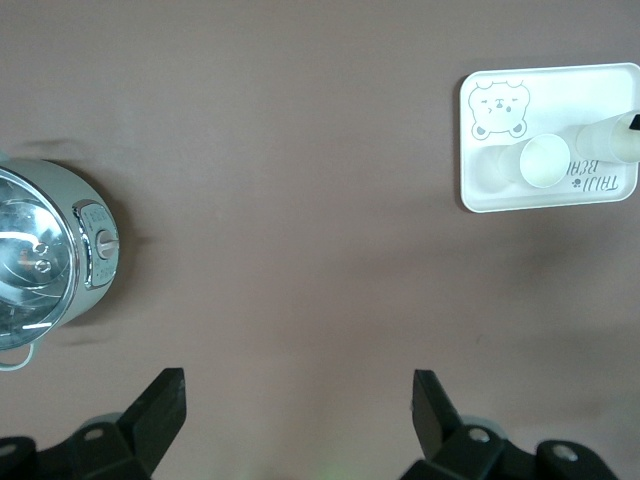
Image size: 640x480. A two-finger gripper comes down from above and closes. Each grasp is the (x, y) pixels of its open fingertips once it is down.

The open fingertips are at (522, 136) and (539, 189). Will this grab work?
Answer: Yes

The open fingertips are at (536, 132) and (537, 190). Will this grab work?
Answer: Yes

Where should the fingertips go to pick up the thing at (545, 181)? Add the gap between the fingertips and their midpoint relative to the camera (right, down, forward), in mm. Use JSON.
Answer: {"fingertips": [[531, 190], [533, 132]], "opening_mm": 90, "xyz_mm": [332, -131, 609]}

